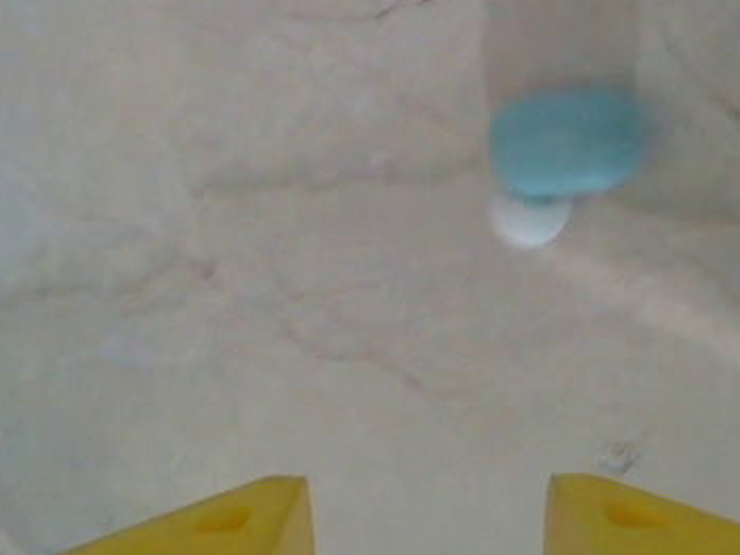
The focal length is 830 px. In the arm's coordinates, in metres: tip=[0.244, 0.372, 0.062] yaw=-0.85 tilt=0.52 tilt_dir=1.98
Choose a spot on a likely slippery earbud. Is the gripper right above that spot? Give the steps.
Likely slippery earbud: pixel (566, 146)
Going straight down, the gripper lands at: (569, 339)
Gap right in the image ≈ 0.001 m
Gap up in the image ≈ 0.035 m
Image right, in the arm's axes = (cos(yaw), sin(yaw)) = (cos(-0.85), sin(-0.85)) = (0.660, -0.751)
Image up, in the arm's axes = (-sin(yaw), cos(yaw)) = (0.751, 0.660)
Move = gap right × image right + gap up × image up = 0.001 × (0.660, -0.751) + 0.035 × (0.751, 0.660) = (0.027, 0.022) m
New position = tip + move = (0.244, 0.372) + (0.027, 0.022) = (0.271, 0.394) m
Distance to move = √(0.027² + 0.022²) = 0.035 m
Lined up (within 0.02 m)? 0.035 ≥ 0.02, so no
